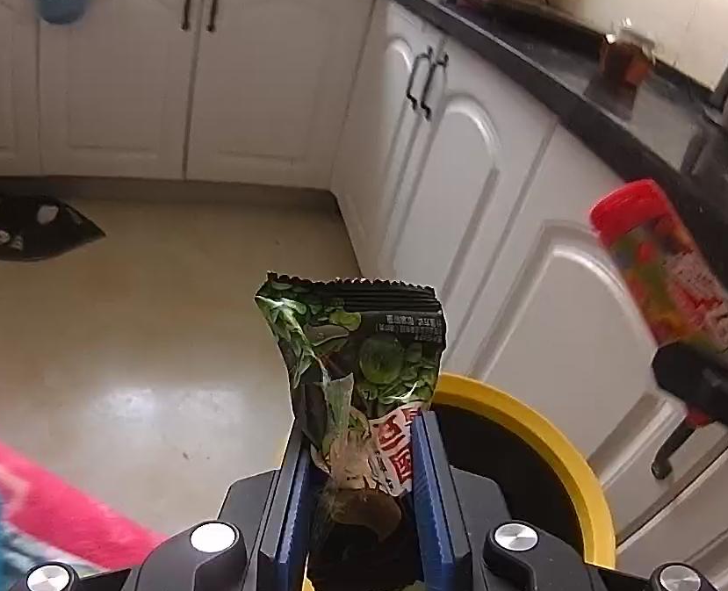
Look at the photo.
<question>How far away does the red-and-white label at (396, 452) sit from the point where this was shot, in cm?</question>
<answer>about 10.9 centimetres</answer>
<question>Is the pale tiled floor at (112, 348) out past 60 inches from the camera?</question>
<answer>no</answer>
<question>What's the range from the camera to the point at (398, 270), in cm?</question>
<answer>about 105.3 centimetres</answer>
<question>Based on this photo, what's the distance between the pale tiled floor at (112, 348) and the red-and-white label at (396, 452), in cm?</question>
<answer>about 106.5 centimetres</answer>
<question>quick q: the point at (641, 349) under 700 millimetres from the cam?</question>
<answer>yes</answer>
